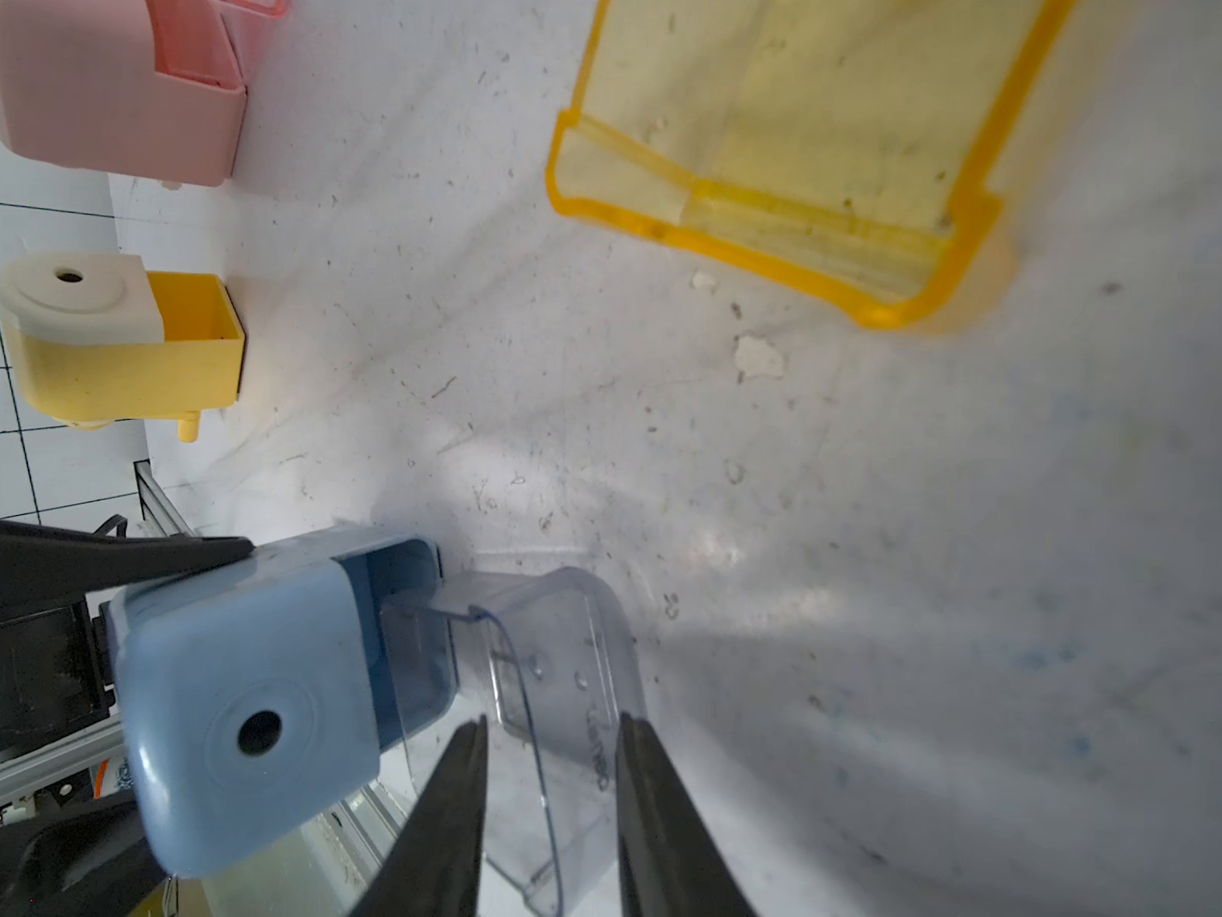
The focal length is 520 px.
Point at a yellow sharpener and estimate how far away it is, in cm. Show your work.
Position in the image: (121, 340)
Edges: (105, 424), (127, 255)
Apparent size = sqrt((127 - 105)^2 + (424 - 255)^2) = 170 px
Real size: about 7.5 cm
Distance = focal length * real size / apparent size = 520 * 7.5 / 170 = 22.9 cm
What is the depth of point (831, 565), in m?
0.083
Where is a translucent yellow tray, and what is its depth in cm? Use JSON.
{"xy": [788, 129], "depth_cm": 7.7}
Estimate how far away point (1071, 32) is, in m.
0.056
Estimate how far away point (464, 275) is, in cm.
13.5
